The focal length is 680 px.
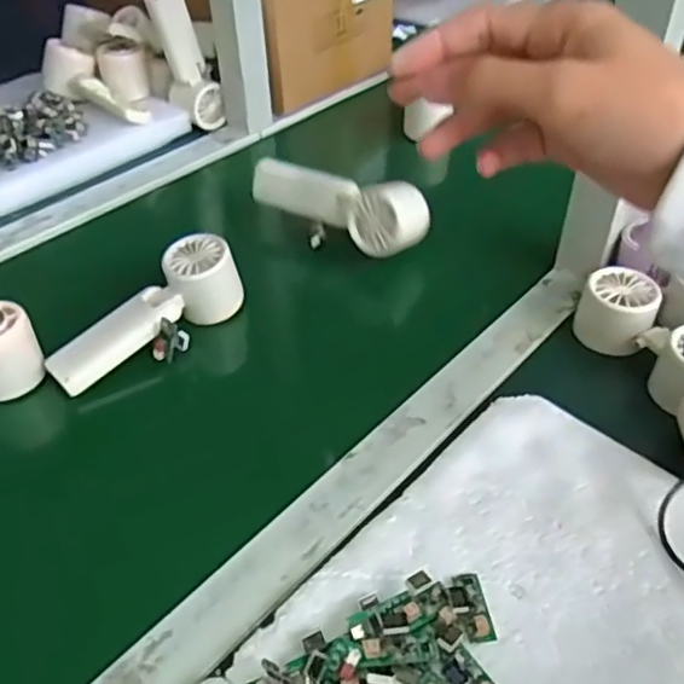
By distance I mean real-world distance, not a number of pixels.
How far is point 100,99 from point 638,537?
27.19 inches

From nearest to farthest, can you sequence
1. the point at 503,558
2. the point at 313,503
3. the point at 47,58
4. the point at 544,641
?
the point at 544,641 → the point at 503,558 → the point at 313,503 → the point at 47,58

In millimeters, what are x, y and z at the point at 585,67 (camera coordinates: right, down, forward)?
(94, -106, 262)

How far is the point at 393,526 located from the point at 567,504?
108 mm

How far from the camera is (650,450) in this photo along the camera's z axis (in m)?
0.441

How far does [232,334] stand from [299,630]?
0.955 ft

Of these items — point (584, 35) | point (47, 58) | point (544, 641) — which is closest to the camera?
point (584, 35)

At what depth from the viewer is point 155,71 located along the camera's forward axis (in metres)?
0.823

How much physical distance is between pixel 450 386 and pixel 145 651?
0.267m

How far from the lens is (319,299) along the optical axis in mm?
665

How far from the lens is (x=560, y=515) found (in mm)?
409

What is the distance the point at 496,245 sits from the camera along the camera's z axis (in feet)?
2.027

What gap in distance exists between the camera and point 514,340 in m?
0.539

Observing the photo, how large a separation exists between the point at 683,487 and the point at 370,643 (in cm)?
22.2

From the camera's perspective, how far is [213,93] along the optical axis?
2.607 ft

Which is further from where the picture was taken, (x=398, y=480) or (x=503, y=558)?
(x=398, y=480)

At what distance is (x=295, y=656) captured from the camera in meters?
0.341

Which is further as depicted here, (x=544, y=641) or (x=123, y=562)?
(x=123, y=562)

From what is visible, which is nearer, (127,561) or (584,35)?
(584,35)

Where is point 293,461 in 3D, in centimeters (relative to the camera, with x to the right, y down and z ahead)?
(-4.5, 11.0, 63.1)

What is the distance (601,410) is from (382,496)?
0.168 m

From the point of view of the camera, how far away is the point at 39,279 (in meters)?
0.803

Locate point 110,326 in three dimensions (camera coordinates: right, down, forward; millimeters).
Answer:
(-176, -11, 517)
